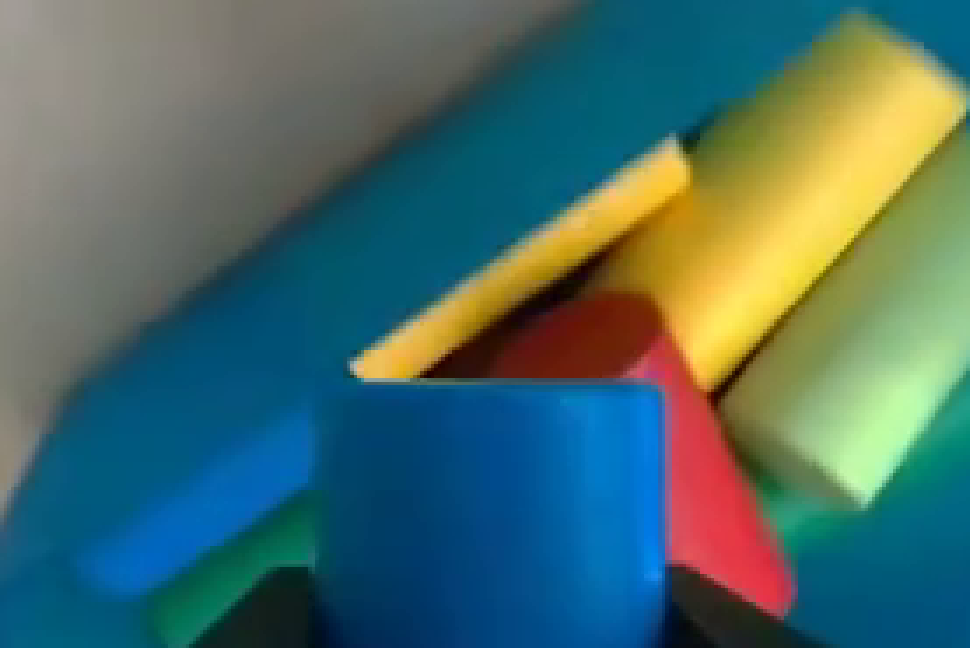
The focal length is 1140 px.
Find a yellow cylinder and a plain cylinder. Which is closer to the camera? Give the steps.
Yellow cylinder: at (835, 397), depth ≈ 18.0 cm
Plain cylinder: at (492, 488), depth ≈ 8.4 cm
Depths: 8.4 < 18.0
Closer: plain cylinder
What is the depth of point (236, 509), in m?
0.196
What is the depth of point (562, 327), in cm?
18.1
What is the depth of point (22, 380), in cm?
21.2
